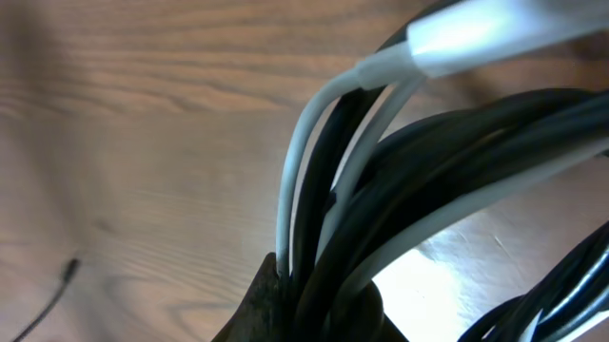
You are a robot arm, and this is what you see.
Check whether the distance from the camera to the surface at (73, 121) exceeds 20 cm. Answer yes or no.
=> Yes.
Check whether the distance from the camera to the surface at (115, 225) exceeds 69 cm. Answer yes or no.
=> No.
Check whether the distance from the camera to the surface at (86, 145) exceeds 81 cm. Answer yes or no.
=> No.
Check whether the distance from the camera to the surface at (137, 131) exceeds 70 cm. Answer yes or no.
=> No.
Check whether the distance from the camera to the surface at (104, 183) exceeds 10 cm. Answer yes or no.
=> Yes.
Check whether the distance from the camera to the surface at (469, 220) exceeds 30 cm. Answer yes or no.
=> No.
